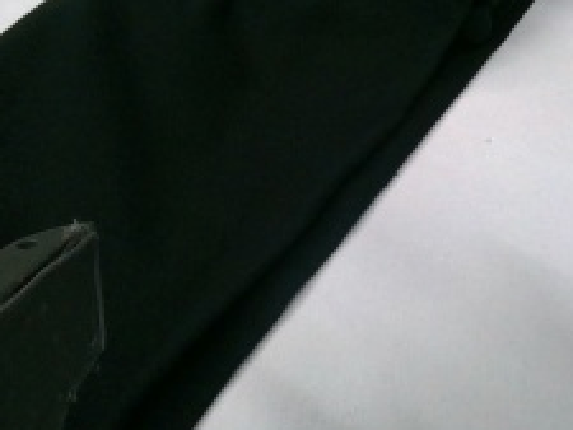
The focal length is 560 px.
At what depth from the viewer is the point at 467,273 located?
0.544 feet

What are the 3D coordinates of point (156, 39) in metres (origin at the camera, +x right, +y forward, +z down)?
(-0.052, 0.224, -0.071)

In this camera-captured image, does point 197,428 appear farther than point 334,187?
No

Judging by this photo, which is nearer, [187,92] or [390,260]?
[390,260]

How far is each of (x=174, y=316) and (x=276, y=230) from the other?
0.136 ft

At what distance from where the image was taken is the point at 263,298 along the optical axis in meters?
0.170

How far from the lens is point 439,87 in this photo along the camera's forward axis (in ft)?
0.704

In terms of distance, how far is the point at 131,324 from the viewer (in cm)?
16.9

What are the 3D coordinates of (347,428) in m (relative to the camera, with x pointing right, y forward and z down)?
(0.016, 0.145, 0.056)

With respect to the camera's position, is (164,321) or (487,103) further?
(487,103)

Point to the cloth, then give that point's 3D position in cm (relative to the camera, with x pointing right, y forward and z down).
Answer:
(159, 123), at (-4.8, 21.1, -3.5)

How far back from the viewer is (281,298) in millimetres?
170

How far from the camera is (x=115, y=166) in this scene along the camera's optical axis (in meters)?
0.204

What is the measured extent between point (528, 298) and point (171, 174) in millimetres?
126

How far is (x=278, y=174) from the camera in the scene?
0.643 ft

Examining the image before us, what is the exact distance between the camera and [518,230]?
0.171m

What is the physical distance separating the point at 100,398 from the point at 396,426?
0.265 ft

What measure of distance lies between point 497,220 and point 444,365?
2.08 inches
